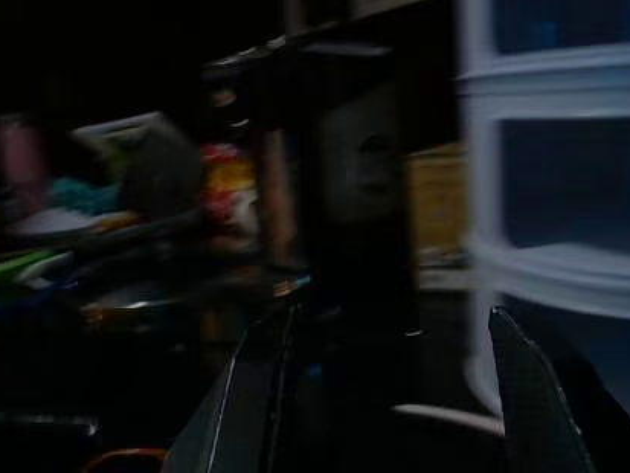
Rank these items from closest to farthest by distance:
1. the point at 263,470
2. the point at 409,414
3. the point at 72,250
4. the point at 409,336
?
the point at 263,470 → the point at 409,414 → the point at 409,336 → the point at 72,250

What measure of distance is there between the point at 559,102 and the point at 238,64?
1.070ft

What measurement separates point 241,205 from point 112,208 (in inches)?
15.23

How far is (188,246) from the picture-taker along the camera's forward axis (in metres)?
0.863

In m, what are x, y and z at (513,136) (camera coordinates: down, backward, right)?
(-0.057, -0.347, 0.113)

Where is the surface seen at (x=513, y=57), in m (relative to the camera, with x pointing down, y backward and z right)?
(-0.097, -0.327, 0.106)

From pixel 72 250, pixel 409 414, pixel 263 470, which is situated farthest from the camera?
pixel 72 250

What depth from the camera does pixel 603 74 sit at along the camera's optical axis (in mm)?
289

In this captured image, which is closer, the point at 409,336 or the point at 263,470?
the point at 263,470

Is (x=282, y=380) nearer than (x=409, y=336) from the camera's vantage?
Yes

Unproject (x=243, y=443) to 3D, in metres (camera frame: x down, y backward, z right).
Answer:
(0.025, -0.076, -0.009)

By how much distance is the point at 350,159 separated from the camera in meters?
0.587

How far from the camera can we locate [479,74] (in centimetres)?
34.9

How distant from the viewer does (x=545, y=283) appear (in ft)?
1.093

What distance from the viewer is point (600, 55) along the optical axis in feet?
0.943

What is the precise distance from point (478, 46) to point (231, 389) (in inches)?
12.23

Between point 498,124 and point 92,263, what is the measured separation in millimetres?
665

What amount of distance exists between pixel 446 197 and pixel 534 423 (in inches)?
20.89

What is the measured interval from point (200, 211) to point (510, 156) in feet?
2.104

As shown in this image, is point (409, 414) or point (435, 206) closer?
point (409, 414)

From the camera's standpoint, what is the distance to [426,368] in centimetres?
47.8

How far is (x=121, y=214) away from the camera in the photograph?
3.520 feet

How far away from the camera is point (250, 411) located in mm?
80
